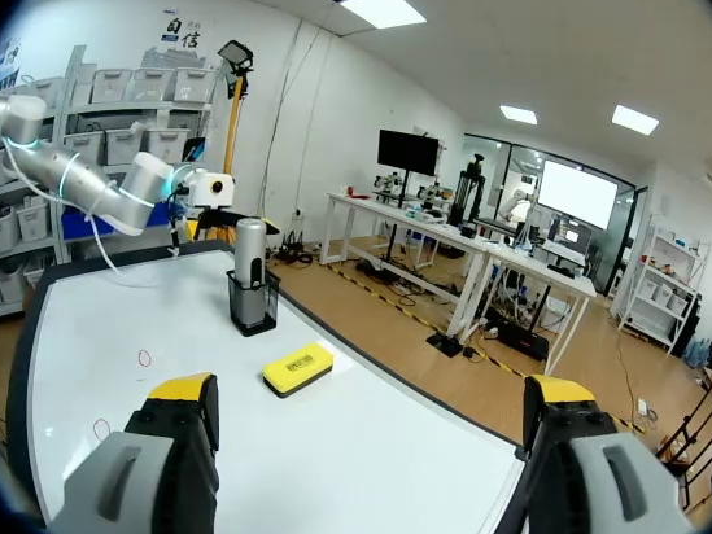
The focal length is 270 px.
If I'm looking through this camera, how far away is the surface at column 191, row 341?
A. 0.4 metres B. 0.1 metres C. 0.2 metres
A
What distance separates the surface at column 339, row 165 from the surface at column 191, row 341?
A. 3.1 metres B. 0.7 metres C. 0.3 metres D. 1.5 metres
A
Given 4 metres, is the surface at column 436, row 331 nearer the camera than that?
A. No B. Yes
B
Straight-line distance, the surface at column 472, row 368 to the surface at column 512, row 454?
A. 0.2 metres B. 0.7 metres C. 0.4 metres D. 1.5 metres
D
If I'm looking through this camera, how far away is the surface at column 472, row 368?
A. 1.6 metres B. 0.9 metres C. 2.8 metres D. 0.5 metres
A
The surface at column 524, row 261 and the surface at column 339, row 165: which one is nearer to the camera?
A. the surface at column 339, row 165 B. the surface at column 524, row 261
B
